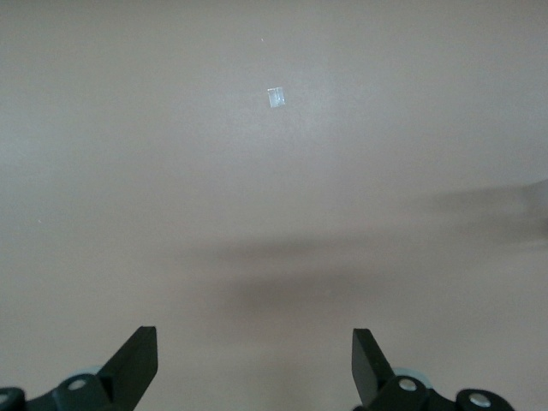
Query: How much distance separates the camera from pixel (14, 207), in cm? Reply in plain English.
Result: From the lens, pixel (14, 207) is about 59.7 cm away.
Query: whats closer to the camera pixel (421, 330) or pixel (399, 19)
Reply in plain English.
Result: In this photo, of pixel (421, 330) and pixel (399, 19), the one closer to the camera is pixel (399, 19).
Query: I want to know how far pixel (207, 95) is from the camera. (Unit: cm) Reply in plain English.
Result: The range from the camera to pixel (207, 95) is 55.1 cm.
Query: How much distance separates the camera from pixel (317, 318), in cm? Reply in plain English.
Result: The camera is separated from pixel (317, 318) by 60.4 cm.
